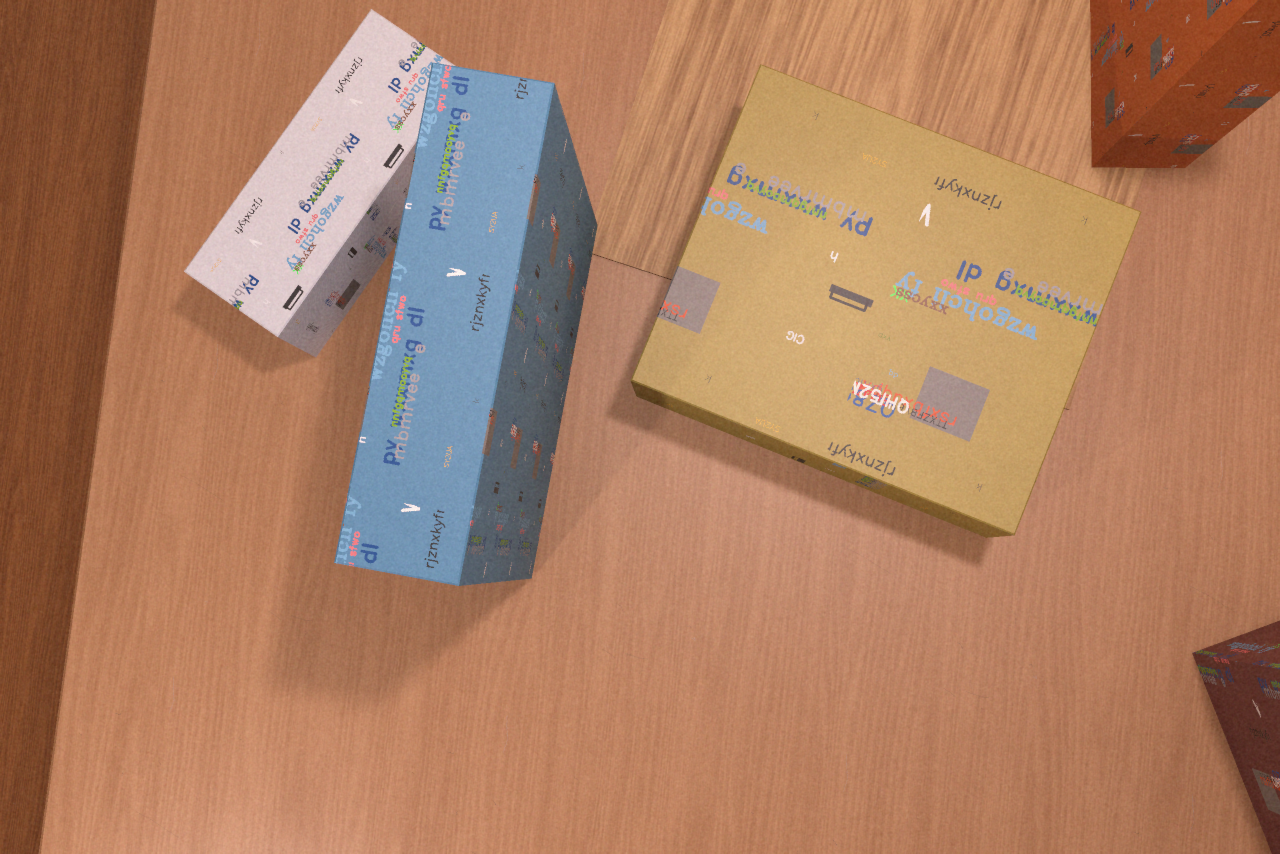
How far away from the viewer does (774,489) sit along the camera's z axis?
3.095 ft

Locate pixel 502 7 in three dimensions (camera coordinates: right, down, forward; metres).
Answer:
(-0.082, -0.250, 0.973)

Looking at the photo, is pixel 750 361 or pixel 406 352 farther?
pixel 750 361

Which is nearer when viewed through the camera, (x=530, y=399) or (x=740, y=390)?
(x=530, y=399)

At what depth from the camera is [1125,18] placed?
875 millimetres

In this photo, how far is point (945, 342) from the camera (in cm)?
85.8

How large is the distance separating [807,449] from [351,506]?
0.28 m

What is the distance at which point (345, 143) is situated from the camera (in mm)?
878

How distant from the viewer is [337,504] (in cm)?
95.2

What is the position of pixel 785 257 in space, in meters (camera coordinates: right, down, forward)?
(0.077, -0.090, 0.865)

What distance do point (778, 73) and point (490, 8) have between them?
7.89 inches

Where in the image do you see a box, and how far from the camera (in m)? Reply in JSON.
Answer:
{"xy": [884, 304], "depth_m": 0.861}

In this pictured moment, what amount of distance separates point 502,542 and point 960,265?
0.940 feet

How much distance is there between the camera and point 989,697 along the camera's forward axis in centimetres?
92.9

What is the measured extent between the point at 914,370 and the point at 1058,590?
0.17 metres

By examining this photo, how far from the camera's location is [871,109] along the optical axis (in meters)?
0.87

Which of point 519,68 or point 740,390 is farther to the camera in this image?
point 519,68

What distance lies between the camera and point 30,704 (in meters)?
1.80
